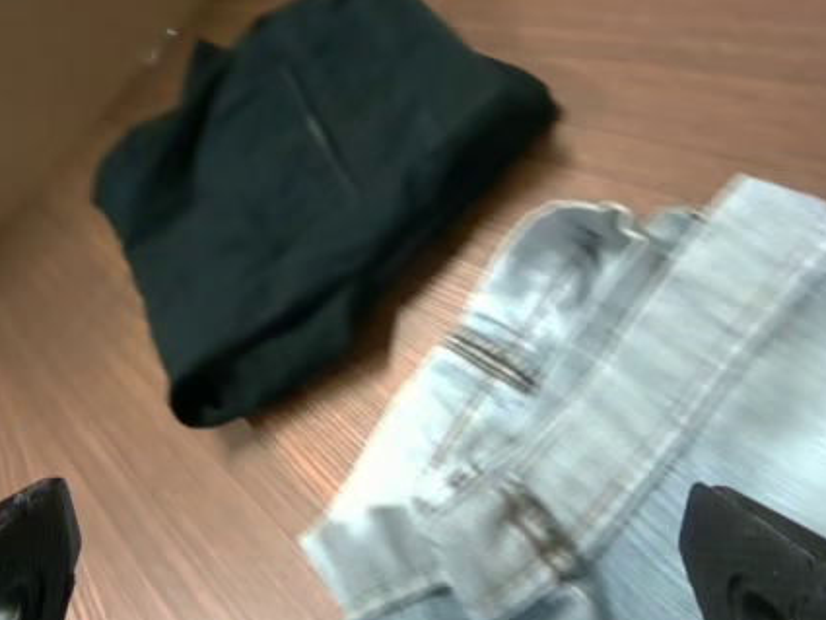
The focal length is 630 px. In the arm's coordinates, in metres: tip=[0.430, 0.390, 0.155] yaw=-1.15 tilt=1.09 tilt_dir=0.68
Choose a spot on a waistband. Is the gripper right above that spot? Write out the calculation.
Waistband: at (481, 523)
Spot straight below the gripper: (564, 603)
Offset right in the image ≈ -0.021 m
Offset up in the image ≈ 0.022 m
Image right, in the arm's axes = (cos(yaw), sin(yaw)) = (cos(-1.15), sin(-1.15)) = (0.408, -0.913)
Image up, in the arm's axes = (-sin(yaw), cos(yaw)) = (0.913, 0.408)
Move = offset right × image right + offset up × image up = -0.021 × (0.408, -0.913) + 0.022 × (0.913, 0.408) = (0.012, 0.028) m
Target = tip + move = (0.430, 0.390) + (0.012, 0.028) = (0.442, 0.418) m
Distance to move = √(0.012² + 0.028²) = 0.030 m
Lined up (within 0.02 m)? 0.030 ≥ 0.02, so no
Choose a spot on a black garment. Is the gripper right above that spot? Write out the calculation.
Black garment: at (350, 125)
Spot straight below the gripper: (564, 603)
Offset right in the image ≈ -0.094 m
Offset up in the image ≈ 0.262 m
Image right, in the arm's axes = (cos(yaw), sin(yaw)) = (cos(-1.15), sin(-1.15)) = (0.408, -0.913)
Image up, in the arm's axes = (-sin(yaw), cos(yaw)) = (0.913, 0.408)
Move = offset right × image right + offset up × image up = -0.094 × (0.408, -0.913) + 0.262 × (0.913, 0.408) = (0.201, 0.193) m
Target = tip + move = (0.430, 0.390) + (0.201, 0.193) = (0.631, 0.583) m
Distance to move = √(0.201² + 0.193²) = 0.279 m
Lined up (within 0.02 m)? 0.279 ≥ 0.02, so no
